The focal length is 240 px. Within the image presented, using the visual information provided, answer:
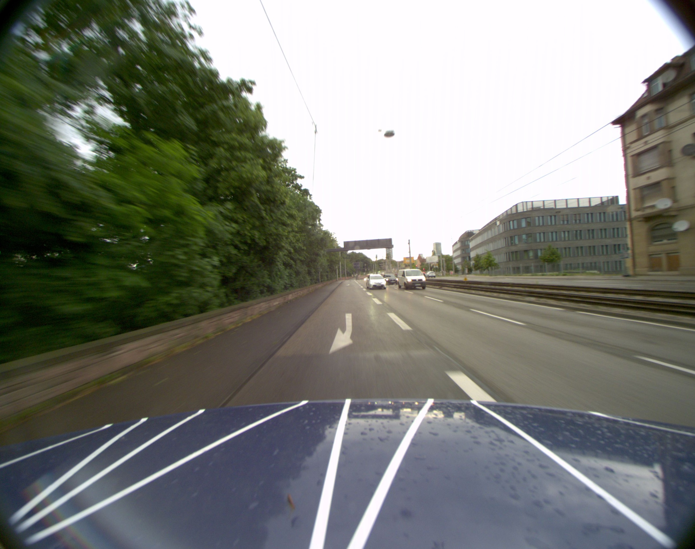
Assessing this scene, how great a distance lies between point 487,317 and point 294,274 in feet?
44.6

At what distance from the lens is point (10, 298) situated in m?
3.59

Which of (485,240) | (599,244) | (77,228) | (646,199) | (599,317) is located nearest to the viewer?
(77,228)

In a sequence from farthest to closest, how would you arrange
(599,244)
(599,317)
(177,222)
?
(599,244)
(599,317)
(177,222)

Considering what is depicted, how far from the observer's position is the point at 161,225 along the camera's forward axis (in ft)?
19.5

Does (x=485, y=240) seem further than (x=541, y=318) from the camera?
Yes

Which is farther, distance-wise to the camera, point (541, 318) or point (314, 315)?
point (314, 315)

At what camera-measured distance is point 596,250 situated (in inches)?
2135

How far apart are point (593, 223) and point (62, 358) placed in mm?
78435

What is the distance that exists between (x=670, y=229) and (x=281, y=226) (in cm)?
3313

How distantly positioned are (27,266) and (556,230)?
72.7 metres

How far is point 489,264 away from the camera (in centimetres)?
5247

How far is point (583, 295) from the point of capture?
12663 millimetres

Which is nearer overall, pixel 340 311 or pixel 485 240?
pixel 340 311

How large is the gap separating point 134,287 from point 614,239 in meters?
80.5

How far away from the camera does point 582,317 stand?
8.04m

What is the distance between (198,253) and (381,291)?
1800cm

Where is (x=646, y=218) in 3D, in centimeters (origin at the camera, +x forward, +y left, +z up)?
(2283, -2785, 547)

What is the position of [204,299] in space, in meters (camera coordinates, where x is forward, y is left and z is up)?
(6.94, 4.10, -0.63)

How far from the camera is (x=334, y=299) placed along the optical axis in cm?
1698

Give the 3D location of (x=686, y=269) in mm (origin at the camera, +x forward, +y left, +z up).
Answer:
(20359, -28188, 640)

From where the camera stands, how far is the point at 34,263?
4329mm

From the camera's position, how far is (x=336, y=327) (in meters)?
7.89
